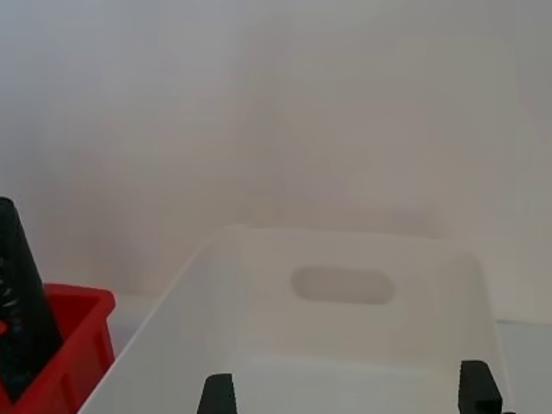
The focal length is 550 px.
[request] From the camera's point of view, which is nearer: point column 35, row 188 or point column 312, row 344?
1) point column 35, row 188
2) point column 312, row 344
[reply] 2)
[request] What's the difference between how far point column 123, row 291 is and how far point column 428, row 129 is from the camera?
1) 6 inches
2) 4 inches
[reply] 1)
[request] Depth of point column 322, row 104 from the viewer?
1) 17 inches
2) 29 inches
[reply] 1)
[request] Point column 312, row 344 and point column 285, row 150: distance?
1) 20 inches
2) 6 inches
3) 11 inches
4) 35 inches
[reply] 2)
[request] How much distance separates the camera from point column 391, row 231?
1) 18 inches
2) 27 inches
3) 41 inches
4) 12 inches
[reply] 1)
[request] Let me check the distance from point column 322, row 104 to point column 123, row 291.
1) 24 inches
2) 52 inches
3) 11 inches
[reply] 3)
[request] Could you estimate how far point column 285, row 150 is from the camera?
1) 18 inches
2) 36 inches
3) 76 inches
4) 157 inches
[reply] 1)
